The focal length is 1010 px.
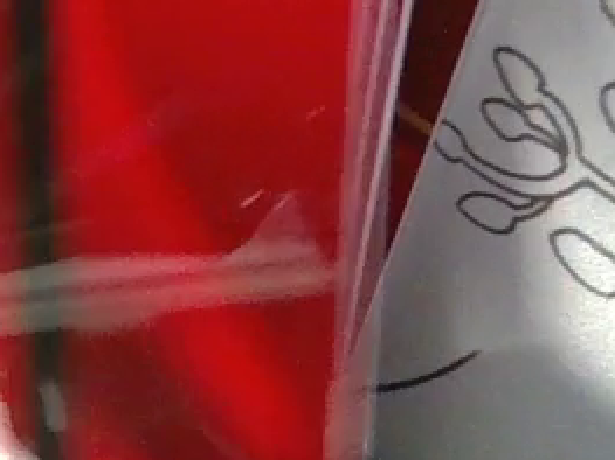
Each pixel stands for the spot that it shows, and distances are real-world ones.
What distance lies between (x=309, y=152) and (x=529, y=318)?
0.80 inches

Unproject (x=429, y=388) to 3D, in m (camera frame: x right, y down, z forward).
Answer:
(0.009, 0.013, 0.090)

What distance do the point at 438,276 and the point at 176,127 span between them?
0.03 meters

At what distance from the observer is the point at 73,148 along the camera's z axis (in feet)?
0.33

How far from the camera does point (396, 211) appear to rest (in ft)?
0.28

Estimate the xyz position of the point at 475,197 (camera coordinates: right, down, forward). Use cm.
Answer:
(1.2, -0.3, 8.1)

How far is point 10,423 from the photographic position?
0.12 meters

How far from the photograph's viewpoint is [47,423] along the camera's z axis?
0.12 meters

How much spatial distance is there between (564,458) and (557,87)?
0.03 m

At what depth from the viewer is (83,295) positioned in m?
0.10

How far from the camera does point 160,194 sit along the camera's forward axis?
9.3 cm

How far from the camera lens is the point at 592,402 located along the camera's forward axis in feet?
0.26

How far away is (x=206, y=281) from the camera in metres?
0.09

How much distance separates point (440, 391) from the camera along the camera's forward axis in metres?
0.09

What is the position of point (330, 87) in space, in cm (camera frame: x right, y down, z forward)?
(0.1, -1.1, 7.9)
